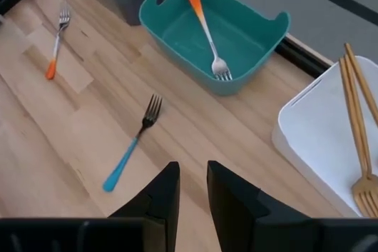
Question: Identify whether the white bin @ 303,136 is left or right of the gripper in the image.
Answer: Right, judging by the image.

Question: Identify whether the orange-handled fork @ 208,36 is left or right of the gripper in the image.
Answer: Right, judging by the image.

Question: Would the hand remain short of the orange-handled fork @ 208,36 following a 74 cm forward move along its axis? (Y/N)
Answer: N.

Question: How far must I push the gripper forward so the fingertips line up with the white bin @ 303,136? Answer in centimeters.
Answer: About 21.7 cm.

